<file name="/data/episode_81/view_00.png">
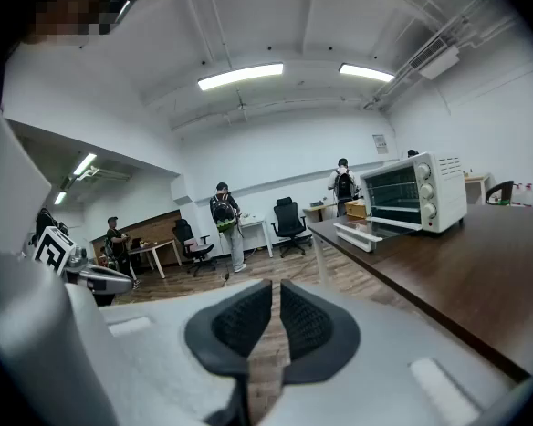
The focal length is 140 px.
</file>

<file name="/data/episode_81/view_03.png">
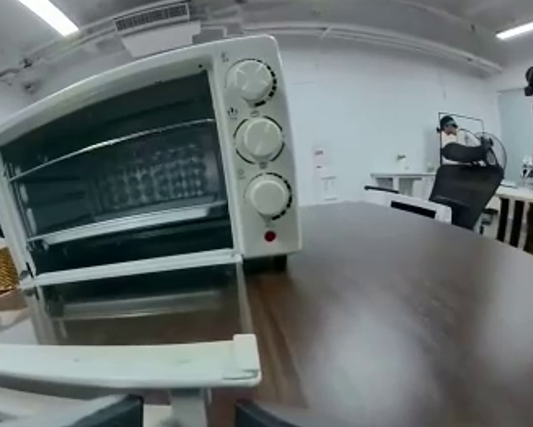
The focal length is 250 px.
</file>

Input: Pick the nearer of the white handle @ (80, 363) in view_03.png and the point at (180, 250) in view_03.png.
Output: The white handle @ (80, 363) in view_03.png.
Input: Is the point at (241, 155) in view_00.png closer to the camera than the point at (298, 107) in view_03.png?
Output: Yes.
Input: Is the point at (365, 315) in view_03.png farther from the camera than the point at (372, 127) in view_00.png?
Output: No.
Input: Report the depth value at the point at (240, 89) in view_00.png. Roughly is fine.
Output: 7 ft.
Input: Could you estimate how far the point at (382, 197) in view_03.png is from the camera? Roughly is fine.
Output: 5 ft.
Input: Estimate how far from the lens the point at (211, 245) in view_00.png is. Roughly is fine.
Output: 9 ft.
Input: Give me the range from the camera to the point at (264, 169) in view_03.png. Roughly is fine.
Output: 1 ft.
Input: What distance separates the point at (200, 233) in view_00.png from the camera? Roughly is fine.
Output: 10 ft.
